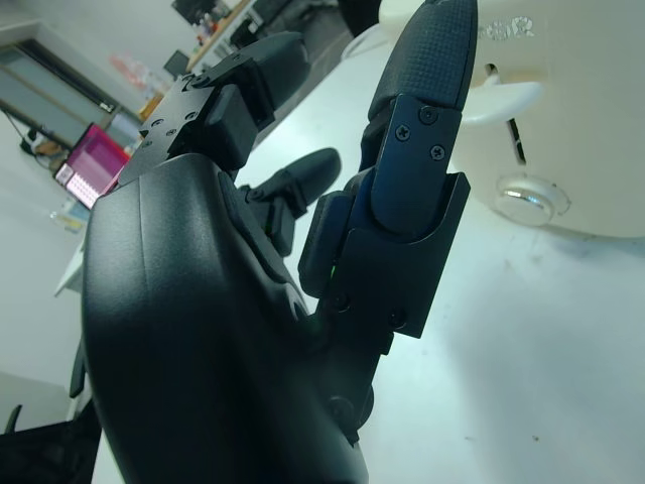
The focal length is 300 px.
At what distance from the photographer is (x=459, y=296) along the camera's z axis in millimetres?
191

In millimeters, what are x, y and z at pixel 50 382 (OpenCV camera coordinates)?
(-1496, 843, 1664)

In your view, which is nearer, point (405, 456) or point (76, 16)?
point (405, 456)

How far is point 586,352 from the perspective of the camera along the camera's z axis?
0.14 meters

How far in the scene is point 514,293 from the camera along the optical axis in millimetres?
172

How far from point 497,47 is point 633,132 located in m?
0.06

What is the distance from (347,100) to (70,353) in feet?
7.35

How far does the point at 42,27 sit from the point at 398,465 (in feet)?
13.43

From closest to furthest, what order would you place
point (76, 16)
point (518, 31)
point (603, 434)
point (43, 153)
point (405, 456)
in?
point (518, 31) < point (603, 434) < point (405, 456) < point (43, 153) < point (76, 16)

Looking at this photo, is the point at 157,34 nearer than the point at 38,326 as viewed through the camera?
No

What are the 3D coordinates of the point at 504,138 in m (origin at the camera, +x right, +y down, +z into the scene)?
(0.087, -0.044, 0.137)

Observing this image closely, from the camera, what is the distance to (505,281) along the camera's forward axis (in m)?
0.18

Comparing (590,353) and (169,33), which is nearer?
(590,353)

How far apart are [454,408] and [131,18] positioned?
3539 mm

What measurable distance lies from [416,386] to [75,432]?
126.0 centimetres

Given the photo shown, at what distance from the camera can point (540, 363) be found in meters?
0.15

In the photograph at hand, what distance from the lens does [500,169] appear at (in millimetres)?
157

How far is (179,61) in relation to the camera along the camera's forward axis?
2612 millimetres

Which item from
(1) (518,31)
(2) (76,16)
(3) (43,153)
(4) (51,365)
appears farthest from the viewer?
(2) (76,16)

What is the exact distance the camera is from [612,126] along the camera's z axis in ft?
0.34

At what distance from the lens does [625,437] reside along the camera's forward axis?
0.375 feet

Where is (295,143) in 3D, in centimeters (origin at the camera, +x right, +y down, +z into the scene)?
(-3.0, -14.3, 47.4)

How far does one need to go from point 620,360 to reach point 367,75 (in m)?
0.43
